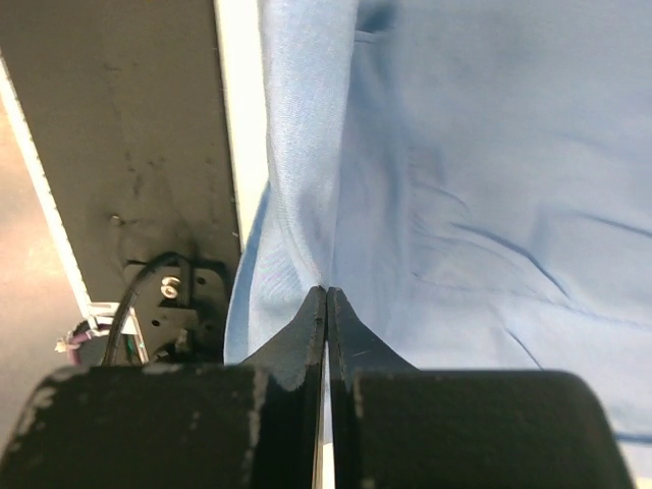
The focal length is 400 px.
Please identify which of pixel (457, 326) and the blue cloth at (489, 183) is nearest the camera.
blue cloth at (489, 183)
I'd like to know which is nearer the camera: pixel (151, 359) or pixel (427, 67).
pixel (427, 67)
which one closer to camera, pixel (231, 275) or pixel (141, 132)?
pixel (141, 132)
Report the depth value at pixel (364, 141). Measure in cm. Roughly is fine. Digits only.
22
Find the distance between pixel (494, 99) and the camera. Measure in cm. Roughly is fine. Digits only.
21
Please give distance of the blue cloth at (489, 183) from pixel (494, 99). Measure in cm. Roughly is fine. Digits only.
5
